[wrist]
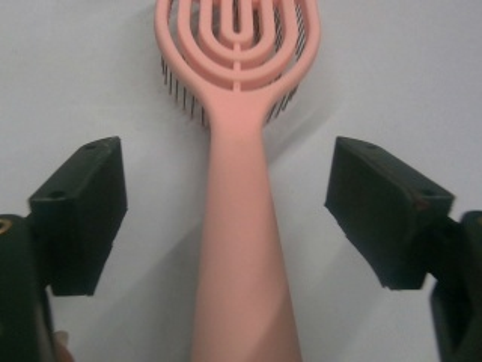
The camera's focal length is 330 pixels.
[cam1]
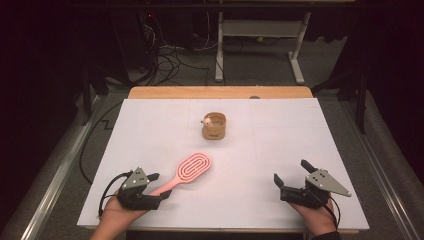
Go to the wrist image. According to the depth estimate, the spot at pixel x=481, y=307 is 6 cm from the camera.
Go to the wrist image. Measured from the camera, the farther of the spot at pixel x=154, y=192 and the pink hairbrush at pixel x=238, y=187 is the spot at pixel x=154, y=192.
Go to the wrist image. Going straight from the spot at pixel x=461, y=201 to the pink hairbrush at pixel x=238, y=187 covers 11 cm.
